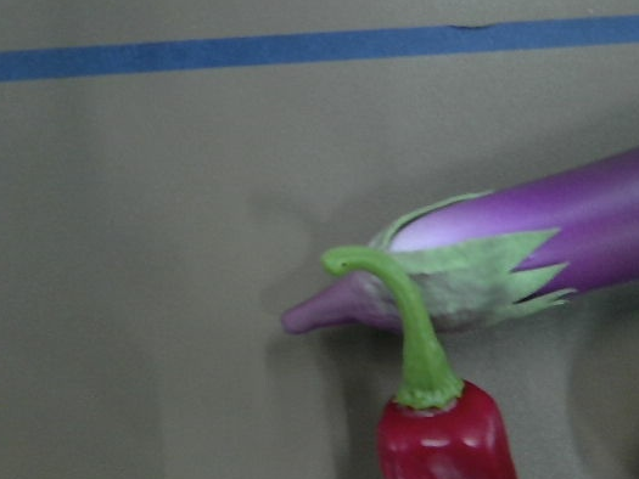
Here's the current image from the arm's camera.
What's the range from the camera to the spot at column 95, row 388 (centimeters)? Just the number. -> 18.2
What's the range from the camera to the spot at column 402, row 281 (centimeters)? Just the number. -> 14.6
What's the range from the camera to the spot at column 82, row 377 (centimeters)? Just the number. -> 18.2
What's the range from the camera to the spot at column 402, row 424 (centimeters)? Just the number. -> 14.9
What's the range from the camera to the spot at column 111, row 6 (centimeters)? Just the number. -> 18.9
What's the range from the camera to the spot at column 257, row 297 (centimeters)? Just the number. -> 18.4
